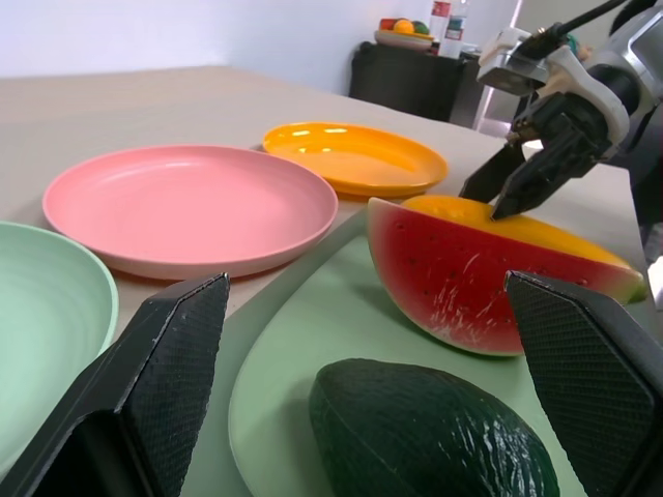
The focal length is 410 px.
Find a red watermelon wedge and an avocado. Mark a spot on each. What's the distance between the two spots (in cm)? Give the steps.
Red watermelon wedge: pixel (442, 258), depth ~ 18.2 cm
Avocado: pixel (404, 430), depth ~ 9.9 cm
Offset across the image ~ 5.1 cm
Depth offset = 18.2 - 9.9 = 8.3 cm
Distance = sqrt(offset across the image**2 + depth offset**2) = sqrt(5.1**2 + 8.3**2) = 9.7 cm
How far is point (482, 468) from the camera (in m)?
0.09
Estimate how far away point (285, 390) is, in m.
0.16
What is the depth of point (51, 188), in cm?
25.6
